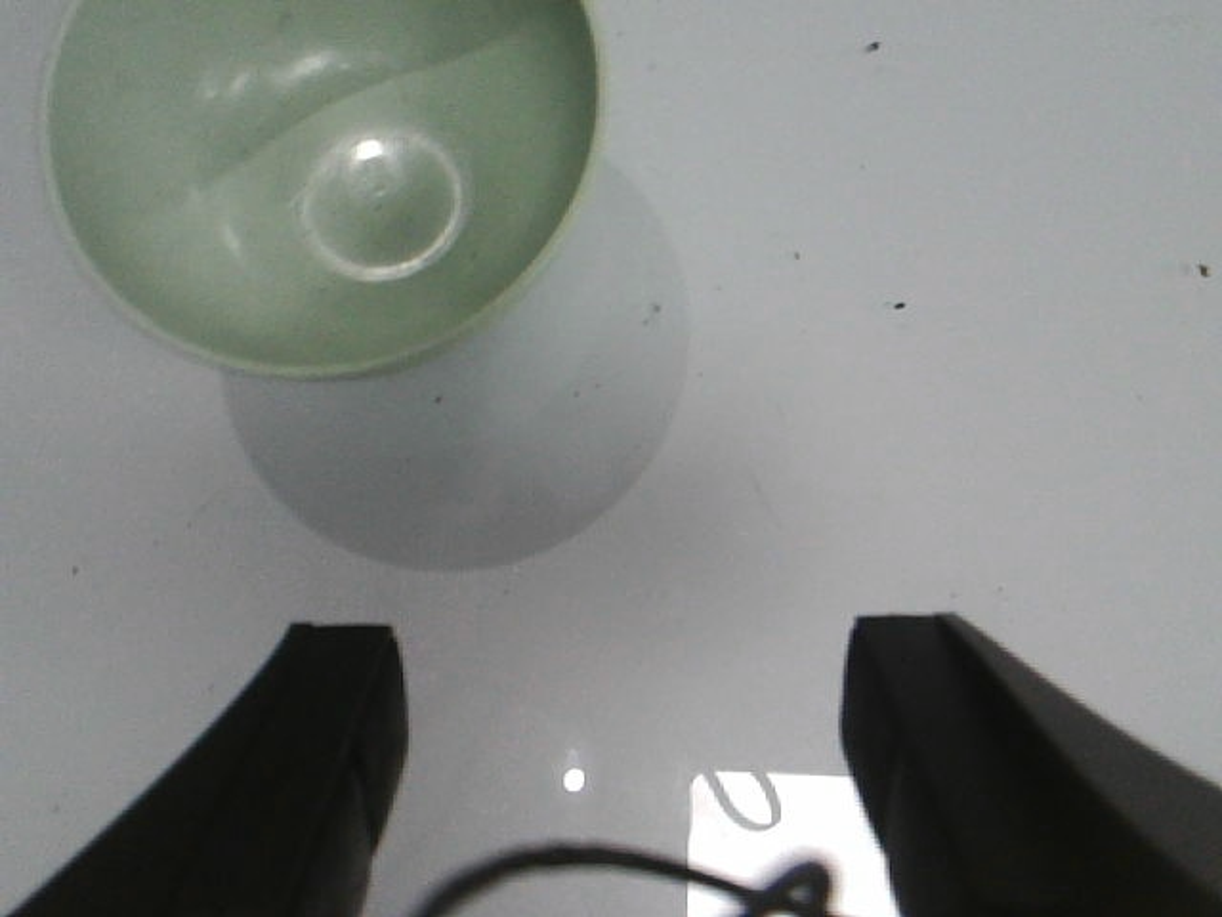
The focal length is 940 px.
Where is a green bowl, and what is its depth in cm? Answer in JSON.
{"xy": [308, 186], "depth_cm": 28.3}
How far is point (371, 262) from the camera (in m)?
0.279
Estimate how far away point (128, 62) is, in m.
0.254
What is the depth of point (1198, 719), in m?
0.254
